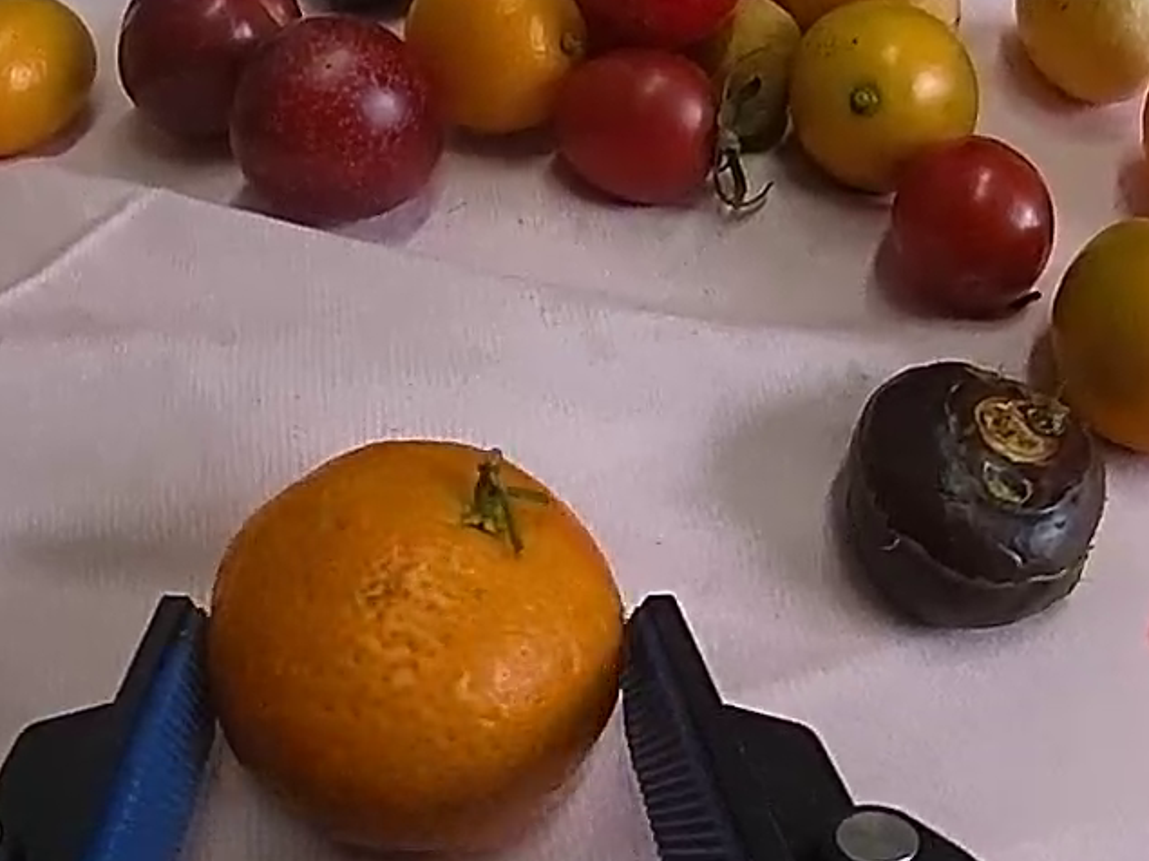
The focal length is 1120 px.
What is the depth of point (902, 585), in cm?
13.7
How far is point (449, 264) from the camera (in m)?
0.185
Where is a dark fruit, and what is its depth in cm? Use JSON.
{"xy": [970, 498], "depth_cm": 13.1}
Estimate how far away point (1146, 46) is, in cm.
19.9
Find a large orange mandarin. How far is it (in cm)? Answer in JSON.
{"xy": [418, 643], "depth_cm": 9.8}
